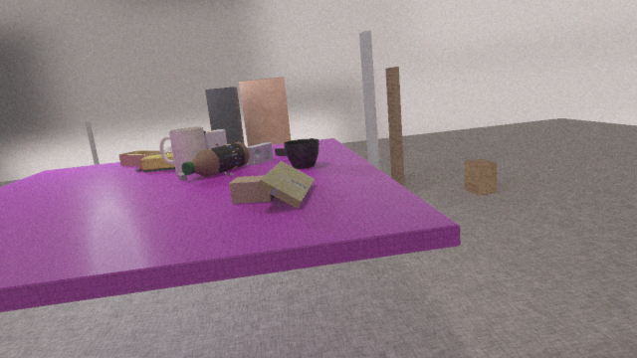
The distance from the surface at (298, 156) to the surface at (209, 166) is 20.7 cm.
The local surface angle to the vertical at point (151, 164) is 0 degrees.
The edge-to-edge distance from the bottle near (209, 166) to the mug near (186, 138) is 3.9 cm.
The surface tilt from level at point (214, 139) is 90 degrees.
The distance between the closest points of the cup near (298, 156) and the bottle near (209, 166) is 11.8 cm.
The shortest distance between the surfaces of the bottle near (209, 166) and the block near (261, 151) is 1.2 cm.
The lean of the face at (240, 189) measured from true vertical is 0 degrees.
